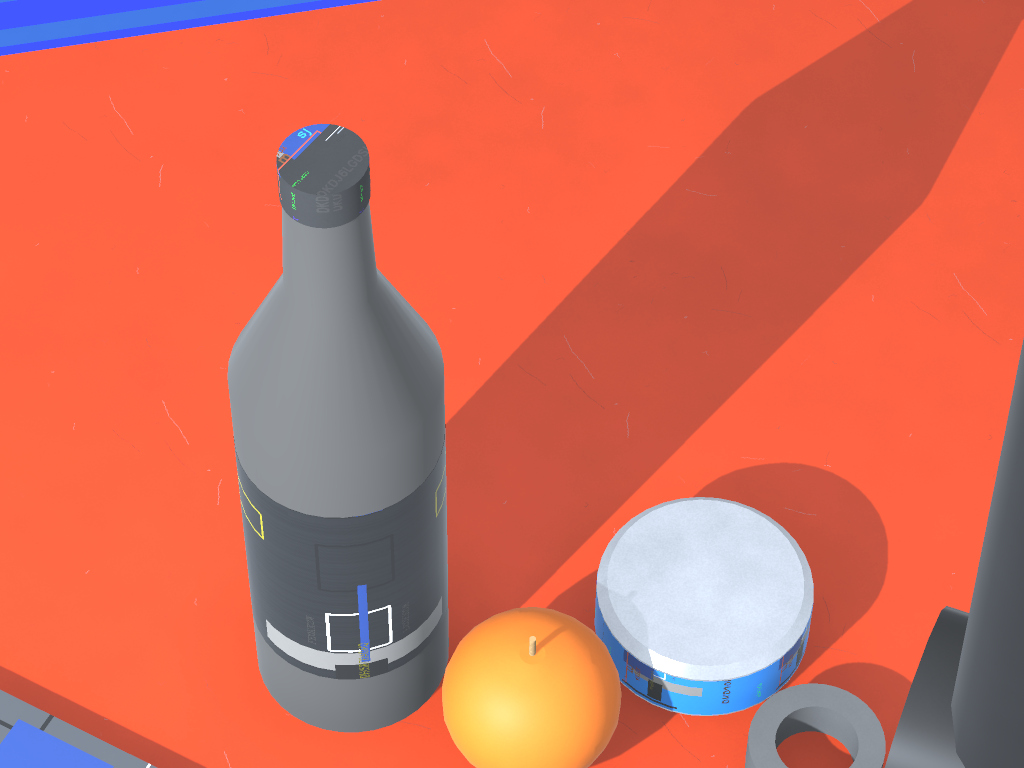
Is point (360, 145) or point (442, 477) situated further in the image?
point (442, 477)

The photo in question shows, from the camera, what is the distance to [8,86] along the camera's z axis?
1477mm

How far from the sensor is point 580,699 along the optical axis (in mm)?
1226

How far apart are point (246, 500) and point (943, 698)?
0.873 ft

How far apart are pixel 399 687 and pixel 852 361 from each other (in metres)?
0.258

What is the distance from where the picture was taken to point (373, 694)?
4.133ft

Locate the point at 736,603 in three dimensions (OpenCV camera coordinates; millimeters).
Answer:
(87, 85, 1276)

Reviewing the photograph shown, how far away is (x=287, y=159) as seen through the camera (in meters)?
1.060

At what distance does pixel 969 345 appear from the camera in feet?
4.574

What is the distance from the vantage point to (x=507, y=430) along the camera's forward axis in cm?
136.6

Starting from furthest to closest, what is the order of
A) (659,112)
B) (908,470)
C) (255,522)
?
(659,112) > (908,470) > (255,522)

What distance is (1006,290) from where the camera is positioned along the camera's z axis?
4.631ft

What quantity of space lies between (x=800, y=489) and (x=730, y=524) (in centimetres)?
6.3

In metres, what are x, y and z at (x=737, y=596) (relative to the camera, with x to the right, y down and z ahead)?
(0.088, 0.083, 1.277)

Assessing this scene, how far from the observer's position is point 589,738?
123.1 cm

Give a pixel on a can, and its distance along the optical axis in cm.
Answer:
(704,605), 127.5 cm

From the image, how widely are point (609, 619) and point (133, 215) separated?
30.6 centimetres
